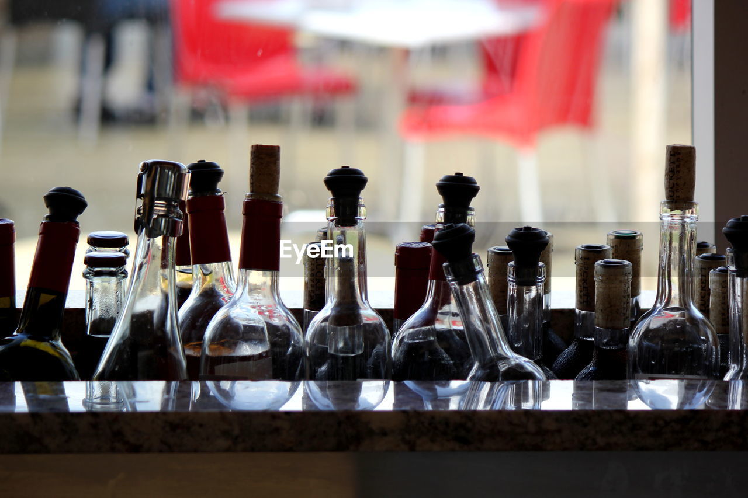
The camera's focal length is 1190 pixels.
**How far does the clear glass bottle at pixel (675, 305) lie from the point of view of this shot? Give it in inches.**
Around 40.5 in.

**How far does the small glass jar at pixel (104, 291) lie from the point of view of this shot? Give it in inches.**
Around 41.8 in.

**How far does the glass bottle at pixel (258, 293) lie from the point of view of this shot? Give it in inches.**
Around 39.6 in.

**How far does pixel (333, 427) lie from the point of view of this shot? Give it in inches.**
Around 32.7 in.

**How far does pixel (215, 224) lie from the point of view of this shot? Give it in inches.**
Around 40.5 in.

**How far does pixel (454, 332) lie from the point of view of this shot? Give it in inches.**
Around 40.6 in.

